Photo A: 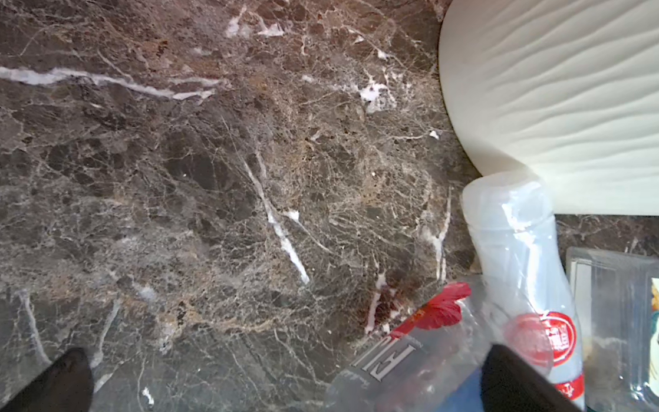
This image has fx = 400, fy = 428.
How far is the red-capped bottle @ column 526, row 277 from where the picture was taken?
The red-capped bottle @ column 526, row 277 sits about 29.2 centimetres away.

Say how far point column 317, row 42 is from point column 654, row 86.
Around 19.9 centimetres, point to point.

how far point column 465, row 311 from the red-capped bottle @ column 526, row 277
Around 5.7 centimetres, point to point.

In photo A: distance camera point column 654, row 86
Estimated at 22.1 centimetres.

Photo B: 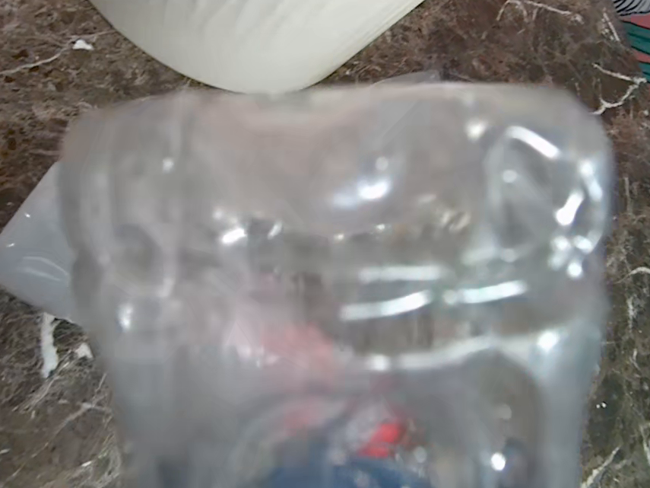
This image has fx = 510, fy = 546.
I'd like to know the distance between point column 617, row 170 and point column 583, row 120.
approx 7.3 centimetres

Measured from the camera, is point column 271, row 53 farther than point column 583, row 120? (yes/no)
No

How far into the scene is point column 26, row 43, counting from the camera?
25.2 centimetres or so.

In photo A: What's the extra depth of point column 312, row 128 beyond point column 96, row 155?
The gap is 6.9 centimetres.

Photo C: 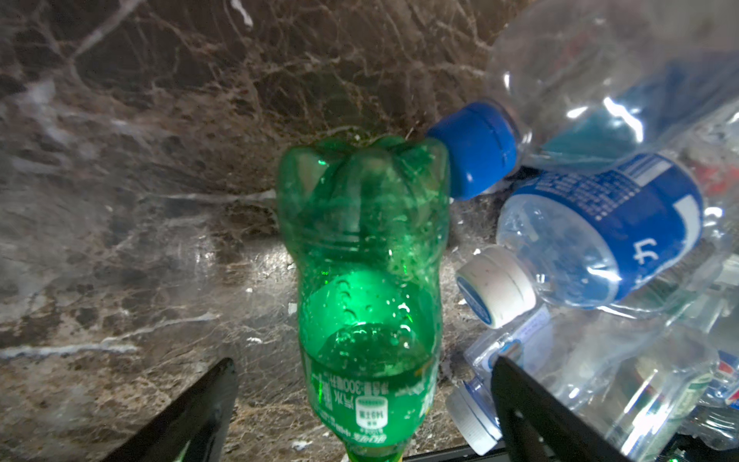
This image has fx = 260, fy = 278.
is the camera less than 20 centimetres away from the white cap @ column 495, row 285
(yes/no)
Yes

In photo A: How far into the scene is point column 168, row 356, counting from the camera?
The depth is 22.7 centimetres.

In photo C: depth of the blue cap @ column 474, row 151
Around 8.8 centimetres.

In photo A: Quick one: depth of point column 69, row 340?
Its depth is about 20.4 centimetres.

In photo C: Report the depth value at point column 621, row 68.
Somewhere near 7.7 centimetres.

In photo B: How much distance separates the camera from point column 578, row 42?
Roughly 54.6 centimetres.

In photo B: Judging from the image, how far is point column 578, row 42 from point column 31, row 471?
Around 59.6 centimetres, point to point.

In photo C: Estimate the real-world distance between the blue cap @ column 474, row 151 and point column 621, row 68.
The distance is about 4.5 centimetres.

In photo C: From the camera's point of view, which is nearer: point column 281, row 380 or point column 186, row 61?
point column 186, row 61

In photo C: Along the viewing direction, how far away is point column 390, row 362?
Close to 8.7 centimetres.

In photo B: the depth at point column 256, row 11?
Roughly 22.9 centimetres.

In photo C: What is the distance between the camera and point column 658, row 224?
Somewhere near 9.8 centimetres.

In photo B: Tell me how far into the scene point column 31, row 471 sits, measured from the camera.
22.3 centimetres or so.

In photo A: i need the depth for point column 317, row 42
29.1 centimetres, roughly.

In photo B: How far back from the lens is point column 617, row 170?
Maybe 52.0 centimetres.

